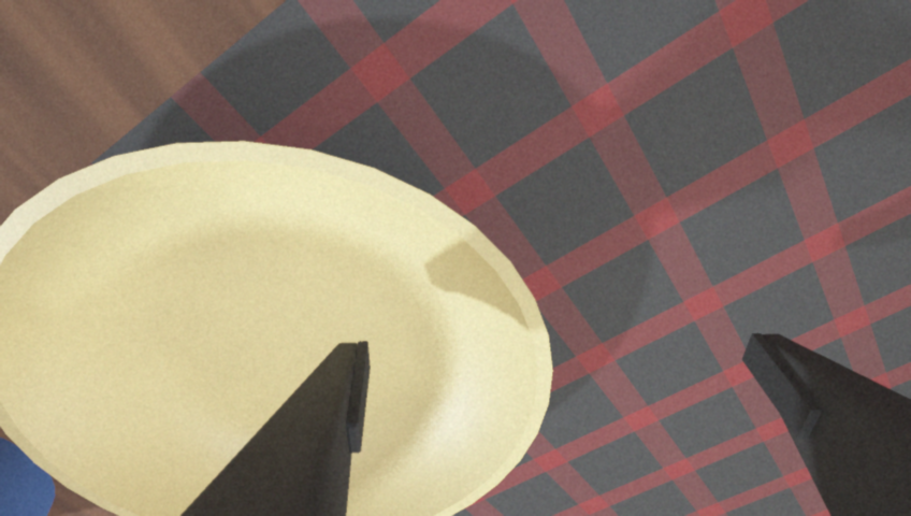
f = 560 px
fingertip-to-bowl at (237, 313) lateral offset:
left by 7 cm
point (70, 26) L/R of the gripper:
left
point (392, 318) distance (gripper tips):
4 cm
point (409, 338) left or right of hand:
left
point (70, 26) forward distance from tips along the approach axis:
2 cm
